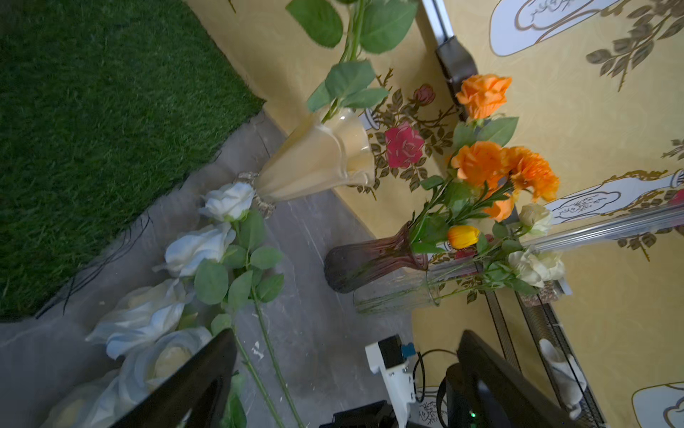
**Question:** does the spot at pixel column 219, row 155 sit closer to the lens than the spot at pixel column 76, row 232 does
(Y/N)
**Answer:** N.

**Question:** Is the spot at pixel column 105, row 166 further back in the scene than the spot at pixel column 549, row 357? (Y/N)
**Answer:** N.

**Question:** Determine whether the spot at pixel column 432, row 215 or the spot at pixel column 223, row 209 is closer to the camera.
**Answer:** spot at pixel column 223, row 209

